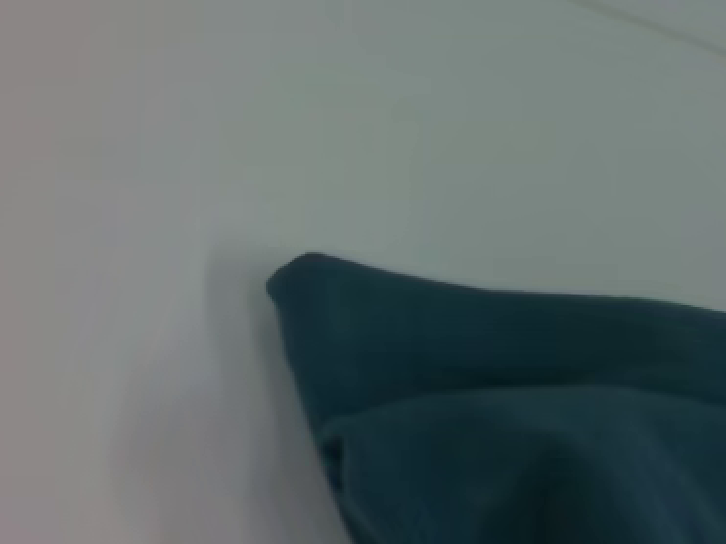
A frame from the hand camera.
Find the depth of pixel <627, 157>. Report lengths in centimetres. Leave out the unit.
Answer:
32
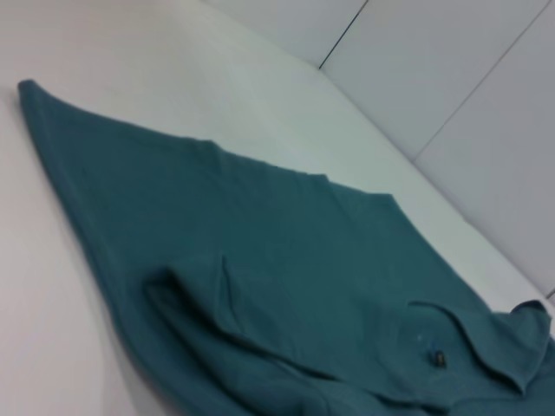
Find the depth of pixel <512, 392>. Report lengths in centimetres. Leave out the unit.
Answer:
48
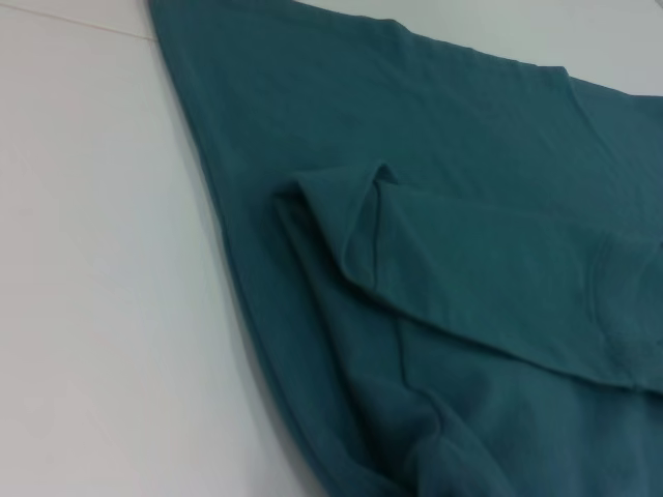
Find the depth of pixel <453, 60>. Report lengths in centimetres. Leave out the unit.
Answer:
49
